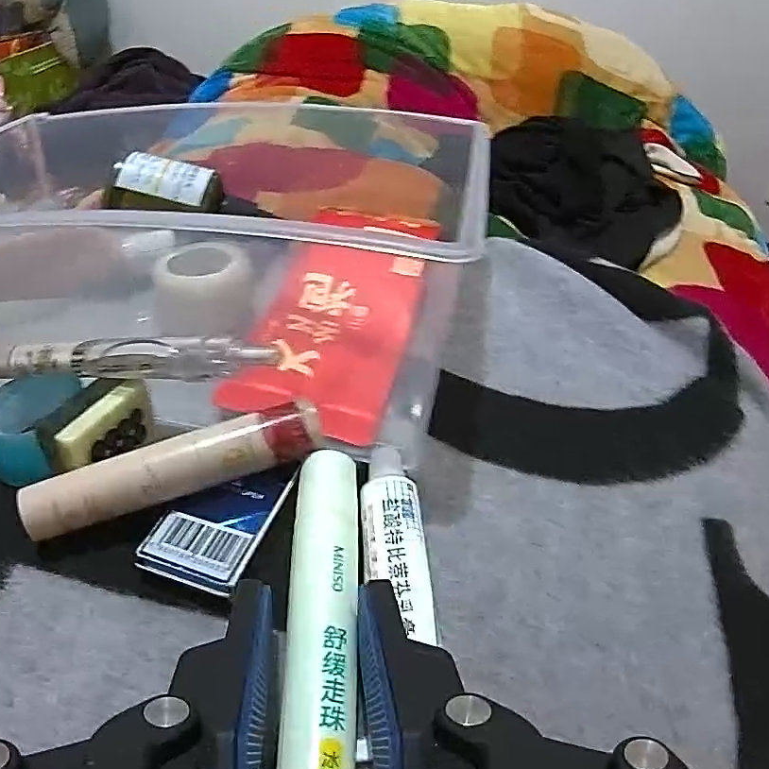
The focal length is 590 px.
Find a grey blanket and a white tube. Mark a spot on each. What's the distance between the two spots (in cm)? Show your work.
Grey blanket: pixel (603, 511), depth ~ 16.0 cm
White tube: pixel (400, 554), depth ~ 13.4 cm
Difference in the image plane ~ 6.8 cm
Depth difference = 16.0 - 13.4 = 2.6 cm
Total distance = sqrt(difference in the image plane**2 + depth difference**2) = sqrt(6.8**2 + 2.6**2) = 7.3 cm
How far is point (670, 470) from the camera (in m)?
0.169
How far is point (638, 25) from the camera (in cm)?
108.4
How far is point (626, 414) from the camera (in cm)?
18.9
